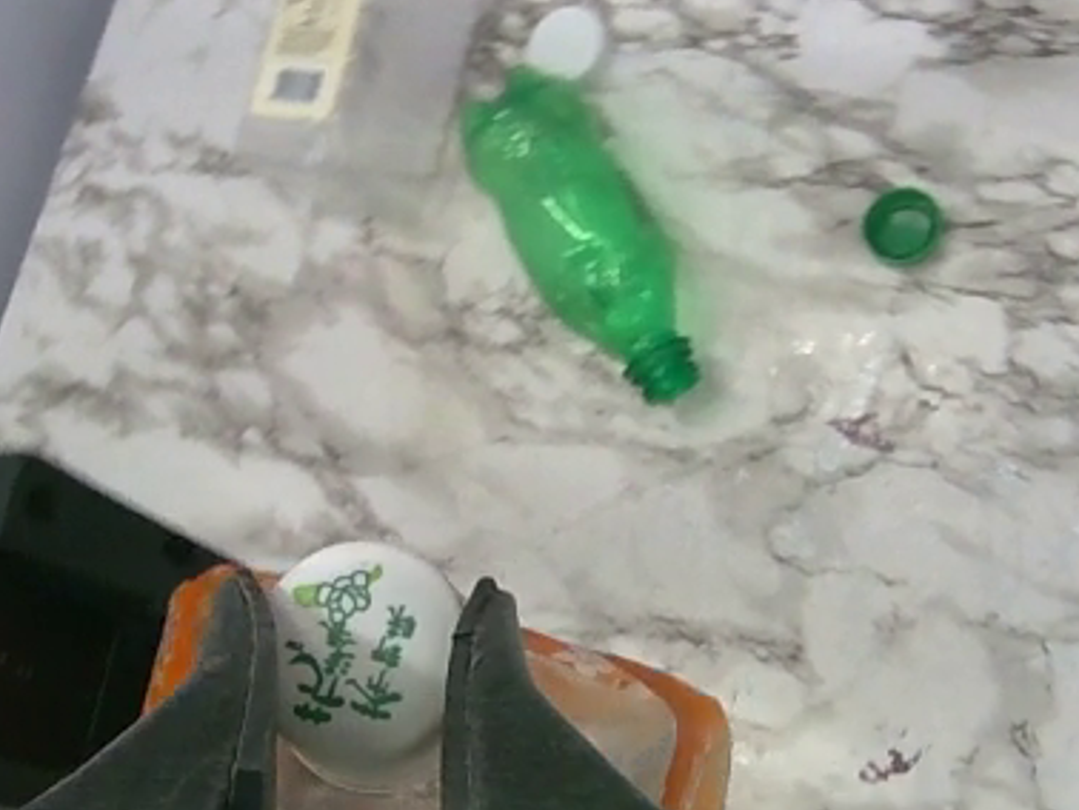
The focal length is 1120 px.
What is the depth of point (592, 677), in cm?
18.9
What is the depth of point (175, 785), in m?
0.08
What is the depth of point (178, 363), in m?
0.65
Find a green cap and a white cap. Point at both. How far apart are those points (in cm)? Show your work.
Green cap: pixel (903, 223), depth: about 45.1 cm
White cap: pixel (569, 41), depth: about 52.8 cm
Offset in the image plane: about 16.3 cm
Depth offset = 52.8 - 45.1 = 7.7 cm
Straight-line distance = sqrt(offset in the image plane^2 + depth offset^2) = sqrt(16.3^2 + 7.7^2) = 18.0 cm
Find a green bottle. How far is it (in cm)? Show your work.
Position in the image: (586, 238)
Edge pixels: (502, 90), (680, 396)
Size in the image = sqrt((680 - 502)^2 + (396 - 90)^2) = 354 px
Real size: about 15.6 cm
Depth = focal length * real size / size in the image = 1120 * 15.6 / 354 = 49.4 cm
